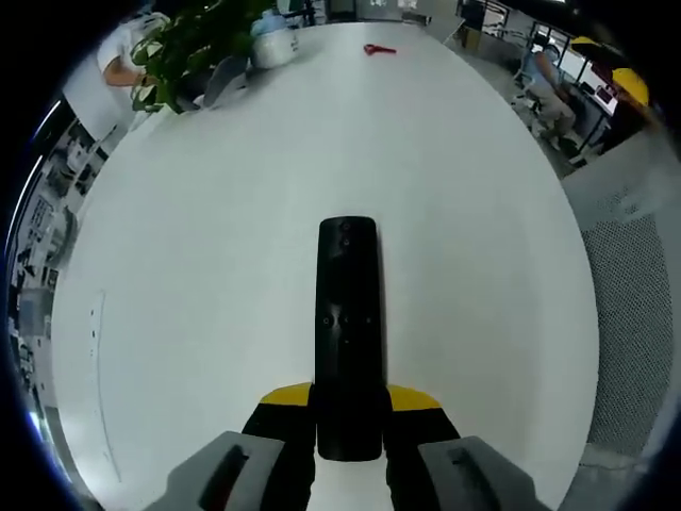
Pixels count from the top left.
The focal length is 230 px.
Estimate how far from the lens the surface at (227, 200) is. [inches] A rough figure will do. Tell me briefly.
Somewhere near 7 in.

Which is the more distant of the surface at (214, 325) and the surface at (358, 141)? Tell me briefly.
My answer is the surface at (358, 141).

Quick sanity check: the surface at (488, 382) more than 2 in out from the camera?
yes

